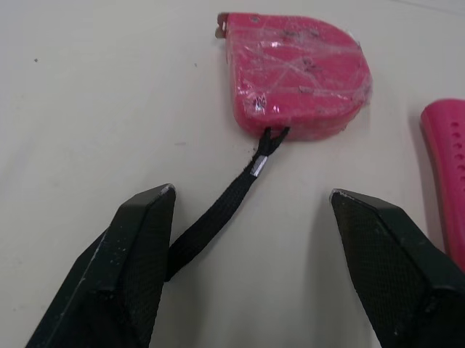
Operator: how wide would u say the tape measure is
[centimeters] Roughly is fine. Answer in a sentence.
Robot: Edge to edge, the tape measure spans 6 cm.
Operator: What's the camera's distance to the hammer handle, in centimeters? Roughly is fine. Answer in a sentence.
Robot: The camera is separated from the hammer handle by 10 cm.
